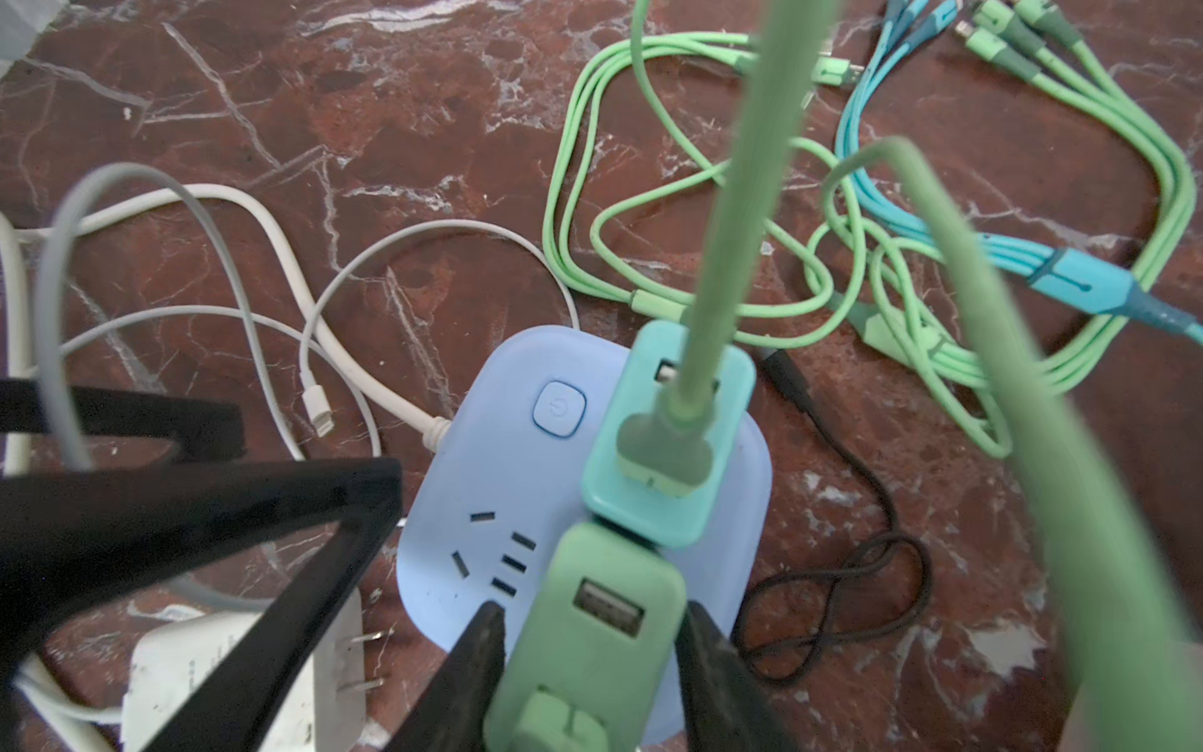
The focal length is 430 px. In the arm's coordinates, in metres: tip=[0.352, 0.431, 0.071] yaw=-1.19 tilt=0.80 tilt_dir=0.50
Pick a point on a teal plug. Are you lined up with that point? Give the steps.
Teal plug: pixel (671, 456)
Spot straight below the gripper: (581, 621)
Offset right in the image: about 0.019 m
Offset up in the image: about 0.029 m
Image right, in the arm's axes = (cos(yaw), sin(yaw)) = (cos(-1.19), sin(-1.19)) = (0.372, -0.928)
Image up, in the arm's axes = (-sin(yaw), cos(yaw)) = (0.928, 0.372)
Move = offset right * image right + offset up * image up = 0.019 * (0.372, -0.928) + 0.029 * (0.928, 0.372) = (0.034, -0.007) m
New position = tip + move = (0.352, 0.431) + (0.034, -0.007) = (0.386, 0.424) m
Distance to move = sqrt(0.034^2 + (-0.007)^2) = 0.035 m
Lined up (within 0.02 m)? 0.035 >= 0.02, so no
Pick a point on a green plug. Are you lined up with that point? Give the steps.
Green plug: pixel (599, 625)
Spot straight below the gripper: (581, 621)
Offset right in the image: about 0.006 m
Offset up in the image: about 0.003 m
Image right, in the arm's axes = (cos(yaw), sin(yaw)) = (cos(-1.19), sin(-1.19)) = (0.372, -0.928)
Image up, in the arm's axes = (-sin(yaw), cos(yaw)) = (0.928, 0.372)
Move = offset right * image right + offset up * image up = 0.006 * (0.372, -0.928) + 0.003 * (0.928, 0.372) = (0.005, -0.004) m
New position = tip + move = (0.352, 0.431) + (0.005, -0.004) = (0.357, 0.427) m
Distance to move = sqrt(0.005^2 + (-0.004)^2) = 0.006 m
Lined up (within 0.02 m)? 0.006 < 0.02, so yes
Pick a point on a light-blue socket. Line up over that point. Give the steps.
Light-blue socket: pixel (495, 496)
Spot straight below the gripper: (581, 621)
Offset right in the image: about -0.029 m
Offset up in the image: about 0.028 m
Image right, in the arm's axes = (cos(yaw), sin(yaw)) = (cos(-1.19), sin(-1.19)) = (0.372, -0.928)
Image up, in the arm's axes = (-sin(yaw), cos(yaw)) = (0.928, 0.372)
Move = offset right * image right + offset up * image up = -0.029 * (0.372, -0.928) + 0.028 * (0.928, 0.372) = (0.015, 0.037) m
New position = tip + move = (0.352, 0.431) + (0.015, 0.037) = (0.367, 0.468) m
Distance to move = sqrt(0.015^2 + 0.037^2) = 0.040 m
Lined up already (within 0.02 m)? 0.040 >= 0.02, so no
